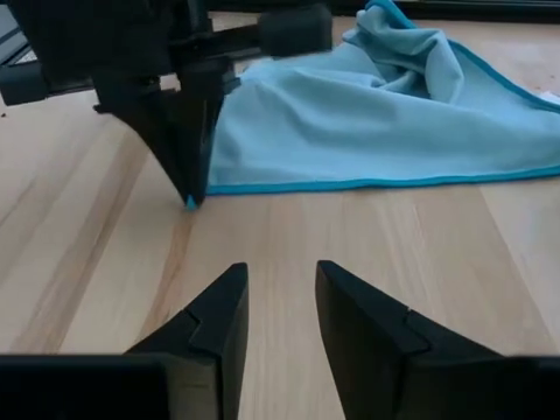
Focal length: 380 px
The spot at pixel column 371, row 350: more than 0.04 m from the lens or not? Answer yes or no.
Yes.
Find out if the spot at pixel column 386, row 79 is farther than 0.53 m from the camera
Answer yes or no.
No.
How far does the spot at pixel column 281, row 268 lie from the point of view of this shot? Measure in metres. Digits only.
0.210
